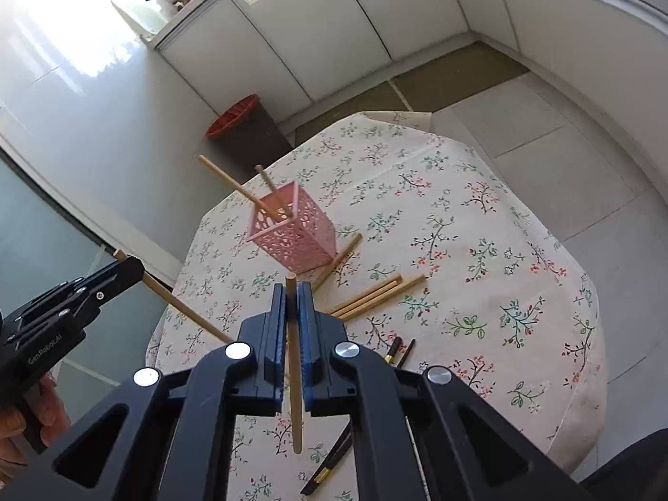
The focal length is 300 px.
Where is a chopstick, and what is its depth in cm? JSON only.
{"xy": [405, 286], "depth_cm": 30.3}
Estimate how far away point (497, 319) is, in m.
0.220
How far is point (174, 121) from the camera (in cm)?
102.3
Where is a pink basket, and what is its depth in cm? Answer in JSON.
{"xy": [301, 243], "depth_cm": 36.7}
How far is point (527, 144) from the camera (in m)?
0.565
